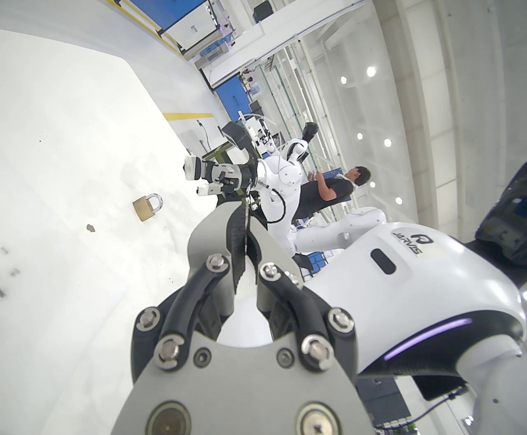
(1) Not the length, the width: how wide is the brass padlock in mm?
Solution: 41
